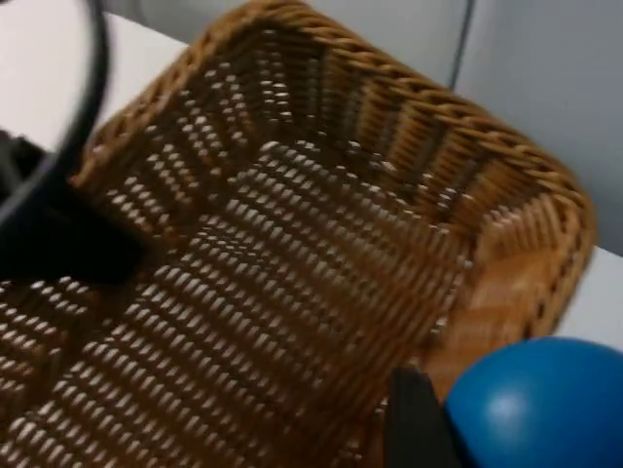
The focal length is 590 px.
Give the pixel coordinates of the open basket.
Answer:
[293,263]

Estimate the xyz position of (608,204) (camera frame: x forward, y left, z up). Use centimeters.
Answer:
(55.8, -27.8, 4.4)

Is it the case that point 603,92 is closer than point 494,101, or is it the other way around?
point 603,92

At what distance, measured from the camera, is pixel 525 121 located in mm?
543

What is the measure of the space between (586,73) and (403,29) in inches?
6.42

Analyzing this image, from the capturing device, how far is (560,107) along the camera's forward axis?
1.685ft

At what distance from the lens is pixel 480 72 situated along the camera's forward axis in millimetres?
532

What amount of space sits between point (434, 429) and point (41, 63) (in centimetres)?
65.0

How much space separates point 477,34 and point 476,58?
2.4cm

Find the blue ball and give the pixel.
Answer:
[541, 400]

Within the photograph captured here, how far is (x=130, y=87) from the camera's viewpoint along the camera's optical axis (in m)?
0.61

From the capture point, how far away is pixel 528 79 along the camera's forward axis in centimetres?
51.0

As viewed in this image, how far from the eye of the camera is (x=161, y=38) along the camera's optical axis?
65.3cm

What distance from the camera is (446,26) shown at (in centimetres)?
51.9

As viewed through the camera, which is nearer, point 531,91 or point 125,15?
point 531,91

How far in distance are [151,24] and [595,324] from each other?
0.59 metres

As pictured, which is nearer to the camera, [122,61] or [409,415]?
[409,415]

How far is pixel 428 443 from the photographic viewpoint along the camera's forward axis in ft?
0.29

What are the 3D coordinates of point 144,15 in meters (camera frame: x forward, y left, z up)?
(0.728, 0.201, 0.287)
